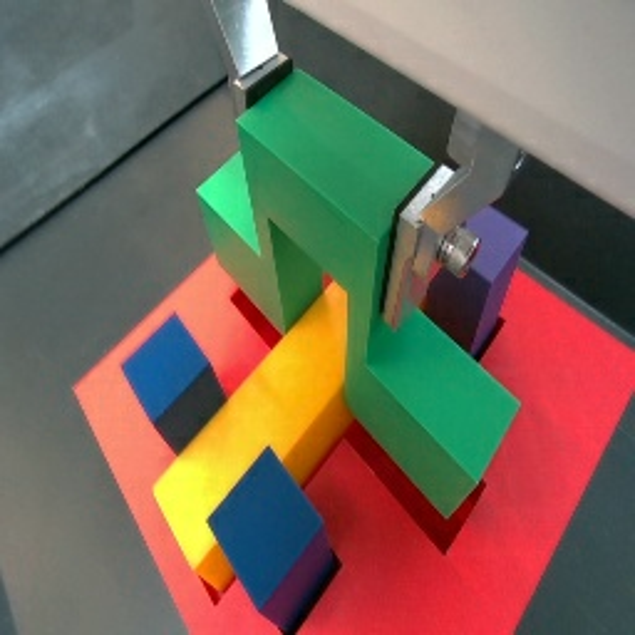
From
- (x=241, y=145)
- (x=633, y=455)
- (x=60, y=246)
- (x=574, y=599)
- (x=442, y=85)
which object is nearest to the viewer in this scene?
(x=442, y=85)

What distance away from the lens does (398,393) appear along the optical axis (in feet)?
0.492

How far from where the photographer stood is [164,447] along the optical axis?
0.210 metres

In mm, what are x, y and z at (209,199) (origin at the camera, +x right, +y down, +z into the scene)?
(-51, -45, 196)

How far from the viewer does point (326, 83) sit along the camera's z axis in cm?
45.0

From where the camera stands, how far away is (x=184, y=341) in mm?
172

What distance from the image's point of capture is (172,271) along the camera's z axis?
33.9cm

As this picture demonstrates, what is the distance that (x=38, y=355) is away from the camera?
31.5 centimetres

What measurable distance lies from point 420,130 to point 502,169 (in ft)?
1.040

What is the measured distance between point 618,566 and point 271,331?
0.760ft

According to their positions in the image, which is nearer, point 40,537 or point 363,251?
point 363,251

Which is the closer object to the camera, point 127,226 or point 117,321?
point 117,321

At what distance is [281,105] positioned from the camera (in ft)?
0.448

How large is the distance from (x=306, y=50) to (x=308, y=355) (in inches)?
14.28

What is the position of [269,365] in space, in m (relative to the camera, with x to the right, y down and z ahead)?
(-0.020, 0.018, 0.190)

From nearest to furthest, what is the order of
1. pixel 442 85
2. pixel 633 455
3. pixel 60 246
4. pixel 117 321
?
pixel 442 85 < pixel 633 455 < pixel 117 321 < pixel 60 246

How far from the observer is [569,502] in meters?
0.175

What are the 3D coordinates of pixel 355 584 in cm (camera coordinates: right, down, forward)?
(2.0, 8.9, 17.1)

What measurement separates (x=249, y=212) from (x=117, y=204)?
0.851ft

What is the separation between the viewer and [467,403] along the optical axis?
14.6 centimetres

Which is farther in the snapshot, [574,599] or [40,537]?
[40,537]

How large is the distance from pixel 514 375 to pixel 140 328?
22.3 cm

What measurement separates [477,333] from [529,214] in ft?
0.440
